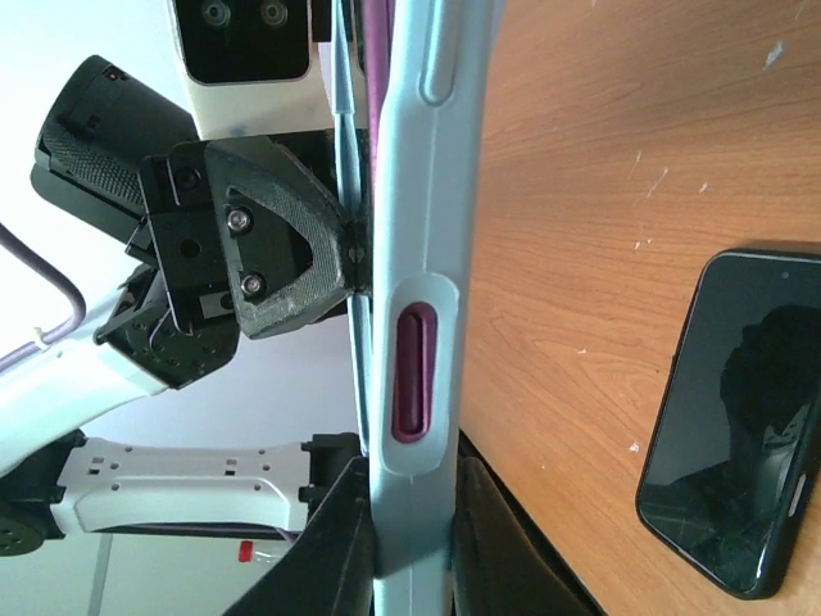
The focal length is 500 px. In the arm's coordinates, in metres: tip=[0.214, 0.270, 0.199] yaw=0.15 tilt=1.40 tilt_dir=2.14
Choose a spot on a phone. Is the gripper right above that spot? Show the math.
Phone: pixel (731, 467)
Going straight down, the gripper lands: right of the picture
Offset right in the picture ≈ -0.069 m
Offset up in the picture ≈ 0.045 m
Picture right, in the arm's axes = (cos(yaw), sin(yaw)) = (cos(0.15), sin(0.15)) = (0.989, 0.149)
Picture up, in the arm's axes = (-sin(yaw), cos(yaw)) = (-0.149, 0.989)
Move = offset right × picture right + offset up × picture up = -0.069 × (0.989, 0.149) + 0.045 × (-0.149, 0.989) = (-0.075, 0.034) m
Target = tip + move = (0.214, 0.270) + (-0.075, 0.034) = (0.139, 0.304) m
Distance to move = √((-0.075)² + 0.034²) = 0.082 m
Lined up (within 0.02 m)? 0.082 ≥ 0.02, so no
